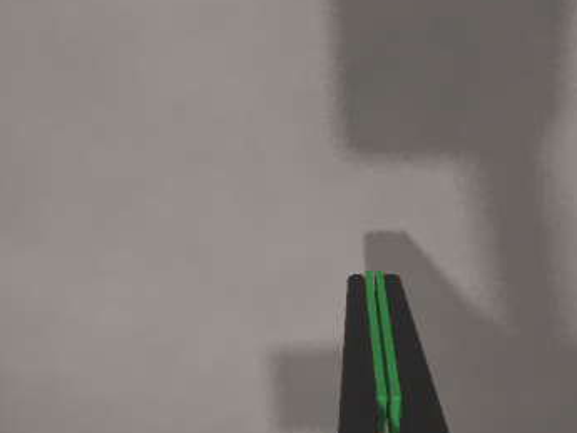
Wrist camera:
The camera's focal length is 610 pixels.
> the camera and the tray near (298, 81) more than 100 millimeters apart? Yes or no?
Yes
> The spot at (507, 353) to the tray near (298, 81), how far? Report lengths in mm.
95 millimeters
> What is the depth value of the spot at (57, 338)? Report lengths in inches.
6 inches
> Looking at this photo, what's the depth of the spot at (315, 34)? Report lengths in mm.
126 millimeters
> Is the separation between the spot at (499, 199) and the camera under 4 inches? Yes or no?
No
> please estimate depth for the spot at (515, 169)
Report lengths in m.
0.14 meters
